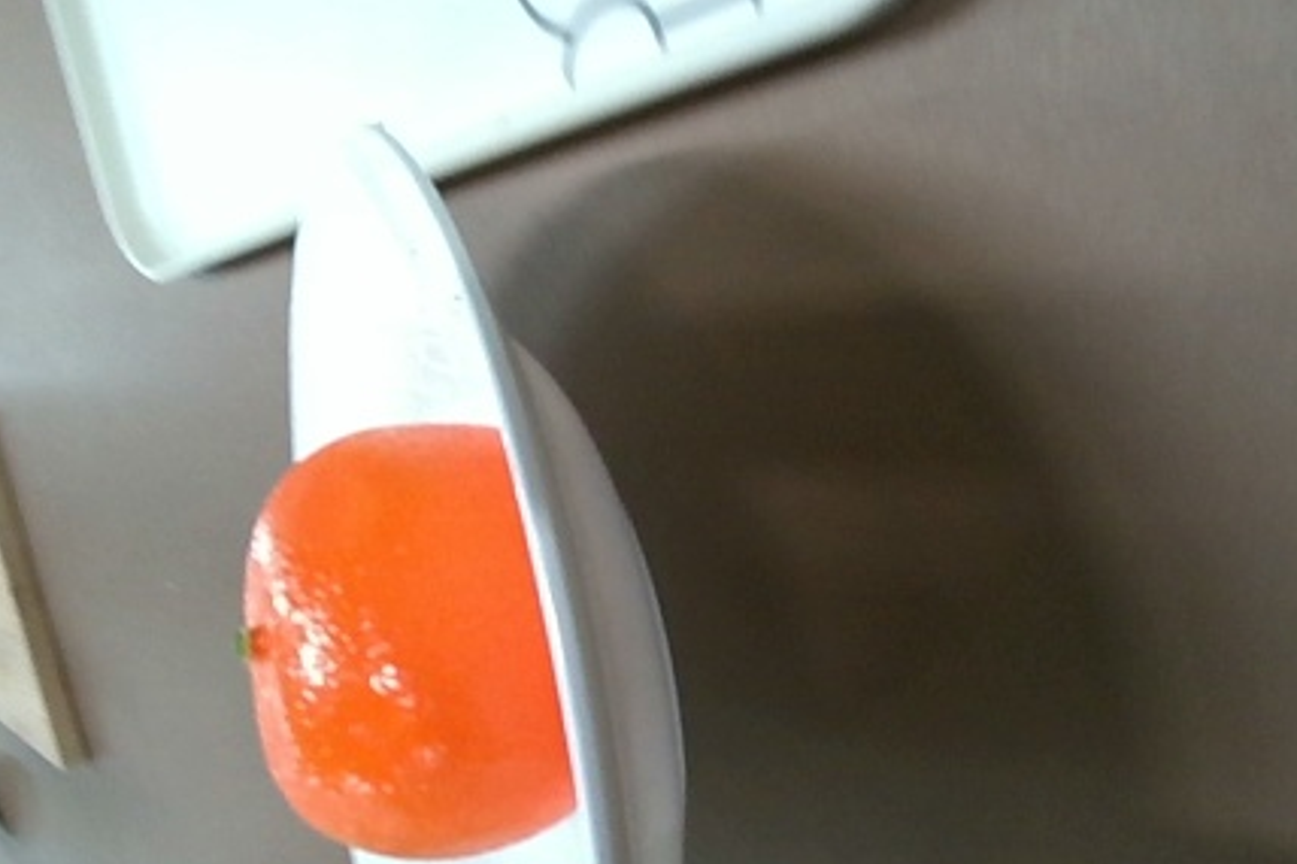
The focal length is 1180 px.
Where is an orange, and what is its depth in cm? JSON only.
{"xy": [398, 644], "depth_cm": 18.2}
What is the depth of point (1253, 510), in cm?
17.6
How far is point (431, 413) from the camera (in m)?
0.231
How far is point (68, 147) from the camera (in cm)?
47.1
